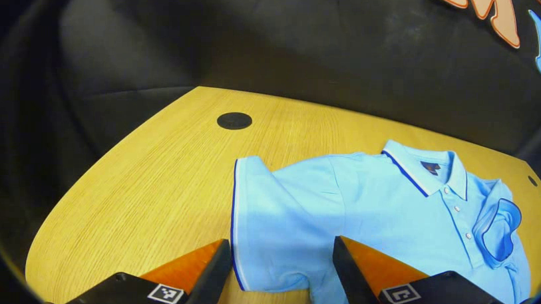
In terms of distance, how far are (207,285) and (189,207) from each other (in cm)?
10.1

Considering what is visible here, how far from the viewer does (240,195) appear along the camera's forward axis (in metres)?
0.19

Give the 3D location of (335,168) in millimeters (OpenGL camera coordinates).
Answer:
(75, -22, -235)

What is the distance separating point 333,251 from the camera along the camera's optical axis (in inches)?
5.42

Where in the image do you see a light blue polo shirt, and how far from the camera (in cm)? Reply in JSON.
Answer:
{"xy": [380, 208], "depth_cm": 19.0}

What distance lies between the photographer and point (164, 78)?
37.0 centimetres

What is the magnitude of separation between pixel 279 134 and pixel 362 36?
0.775 ft

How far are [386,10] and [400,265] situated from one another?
1.279 feet

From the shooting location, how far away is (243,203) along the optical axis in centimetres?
17.8

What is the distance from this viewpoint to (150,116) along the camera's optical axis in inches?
16.39

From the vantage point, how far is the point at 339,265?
12.0 cm

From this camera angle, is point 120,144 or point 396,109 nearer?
point 120,144

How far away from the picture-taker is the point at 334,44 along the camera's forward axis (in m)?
0.30

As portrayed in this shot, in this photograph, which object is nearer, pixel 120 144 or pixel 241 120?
pixel 120 144

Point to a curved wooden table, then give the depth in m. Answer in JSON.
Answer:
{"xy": [152, 188], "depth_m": 0.187}

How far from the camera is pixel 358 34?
0.916 ft

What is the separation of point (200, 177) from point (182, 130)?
0.348 ft

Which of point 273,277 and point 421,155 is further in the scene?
point 421,155

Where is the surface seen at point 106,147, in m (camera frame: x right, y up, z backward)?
(-0.453, 0.016, -0.459)
